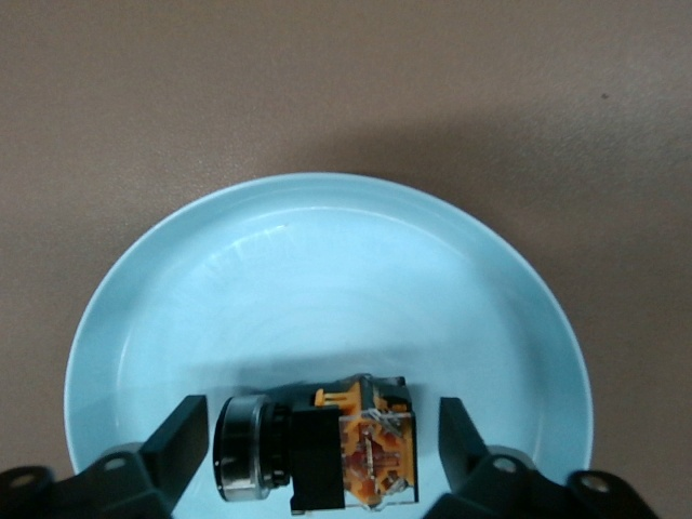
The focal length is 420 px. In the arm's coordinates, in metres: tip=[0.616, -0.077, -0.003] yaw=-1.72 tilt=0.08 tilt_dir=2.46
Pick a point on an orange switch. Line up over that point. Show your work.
Orange switch: at (357, 443)
Where the gripper would land: (323, 422)
Gap right in the picture: about 0.014 m
Gap up in the picture: about 0.007 m, ignoring height (the point only appears below the landing spot because of the viewpoint)
Picture right, in the arm's axes = (cos(yaw), sin(yaw)) = (cos(-1.72), sin(-1.72)) = (-0.149, -0.989)
Picture up, in the arm's axes = (-sin(yaw), cos(yaw)) = (0.989, -0.149)
Move = gap right * picture right + gap up * picture up = 0.014 * (-0.149, -0.989) + 0.007 * (0.989, -0.149) = (0.005, -0.015) m
Goal = tip + move = (0.616, -0.077) + (0.005, -0.015) = (0.621, -0.092) m
Length of the move = sqrt(0.005^2 + (-0.015)^2) = 0.016 m
Lined up to begin with (within 0.02 m)? 0.016 < 0.02, so yes
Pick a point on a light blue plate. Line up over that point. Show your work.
Light blue plate: at (325, 271)
Where the gripper would land: (323, 422)
Gap right in the picture: about 0.004 m
Gap up in the picture: about 0.061 m
Picture right, in the arm's axes = (cos(yaw), sin(yaw)) = (cos(-1.72), sin(-1.72)) = (-0.149, -0.989)
Picture up, in the arm's axes = (-sin(yaw), cos(yaw)) = (0.989, -0.149)
Move = gap right * picture right + gap up * picture up = 0.004 * (-0.149, -0.989) + 0.061 * (0.989, -0.149) = (0.060, -0.013) m
Goal = tip + move = (0.616, -0.077) + (0.060, -0.013) = (0.676, -0.090) m
Length of the move = sqrt(0.060^2 + (-0.013)^2) = 0.061 m
Lined up to begin with (within 0.02 m)? 0.061 >= 0.02, so no
